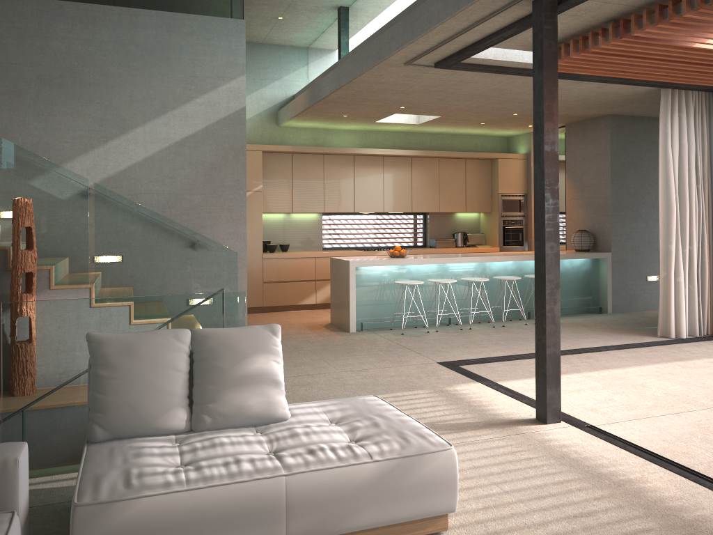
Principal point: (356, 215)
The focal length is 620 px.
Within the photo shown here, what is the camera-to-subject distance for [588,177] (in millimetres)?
9585

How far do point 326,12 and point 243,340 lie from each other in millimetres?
6422

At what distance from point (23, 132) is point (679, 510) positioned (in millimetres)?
6569

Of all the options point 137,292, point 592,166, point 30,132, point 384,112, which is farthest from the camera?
point 592,166

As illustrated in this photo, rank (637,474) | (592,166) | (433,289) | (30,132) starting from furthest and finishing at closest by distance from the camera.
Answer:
1. (592,166)
2. (433,289)
3. (30,132)
4. (637,474)

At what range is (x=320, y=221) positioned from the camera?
10357 millimetres

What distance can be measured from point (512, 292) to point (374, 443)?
20.7 ft

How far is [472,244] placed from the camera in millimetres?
11174

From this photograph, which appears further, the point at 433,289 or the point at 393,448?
the point at 433,289

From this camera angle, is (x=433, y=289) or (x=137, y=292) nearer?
(x=137, y=292)

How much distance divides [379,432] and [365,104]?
19.1 ft

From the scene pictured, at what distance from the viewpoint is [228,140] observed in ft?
23.6

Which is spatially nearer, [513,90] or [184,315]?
[184,315]

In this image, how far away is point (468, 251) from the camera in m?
10.6

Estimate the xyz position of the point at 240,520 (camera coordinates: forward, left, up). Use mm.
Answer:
(2408, 454, -1193)

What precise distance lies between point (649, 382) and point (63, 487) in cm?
462

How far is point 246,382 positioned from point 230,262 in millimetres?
2920

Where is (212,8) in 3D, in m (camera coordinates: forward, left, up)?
(7.17, 1.67, 2.42)

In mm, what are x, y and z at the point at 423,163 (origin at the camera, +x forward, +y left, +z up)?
(10587, -1156, 902)

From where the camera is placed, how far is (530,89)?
7332 mm

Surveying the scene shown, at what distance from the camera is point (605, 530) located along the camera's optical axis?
2788mm

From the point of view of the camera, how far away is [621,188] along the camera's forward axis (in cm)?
920

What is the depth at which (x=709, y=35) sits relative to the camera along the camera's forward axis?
181 inches
